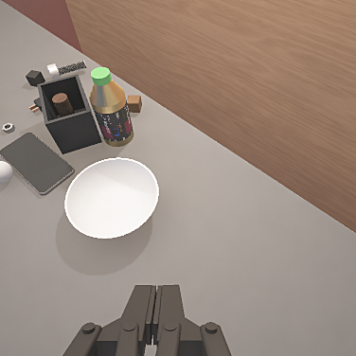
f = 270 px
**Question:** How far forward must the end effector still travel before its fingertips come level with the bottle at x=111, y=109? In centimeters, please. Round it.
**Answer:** 34 cm

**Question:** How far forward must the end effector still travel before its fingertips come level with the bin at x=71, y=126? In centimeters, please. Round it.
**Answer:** 36 cm

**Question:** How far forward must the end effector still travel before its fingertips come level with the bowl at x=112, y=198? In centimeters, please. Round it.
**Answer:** 33 cm

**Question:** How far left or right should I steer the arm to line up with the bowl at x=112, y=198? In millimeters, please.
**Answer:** 99 mm to the left

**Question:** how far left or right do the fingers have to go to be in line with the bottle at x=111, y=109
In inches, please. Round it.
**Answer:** 4 in to the left

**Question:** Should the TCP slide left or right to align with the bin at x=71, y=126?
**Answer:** left

